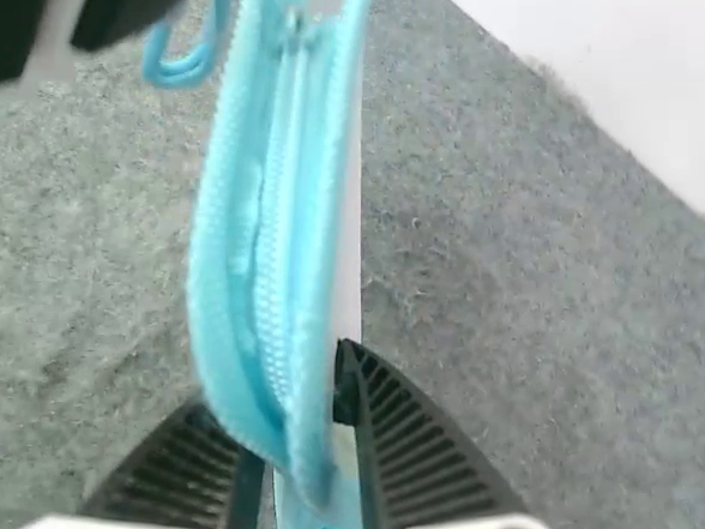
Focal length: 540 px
Point [592, 382] has a depth from the camera of 31cm.
Point [307, 284] has a depth from the camera of 10cm.
The pouch at [277, 262] has a depth from the camera of 10cm.
Point [687, 389] has a depth from the camera of 32cm.
Point [675, 332] has a depth from the camera of 33cm.
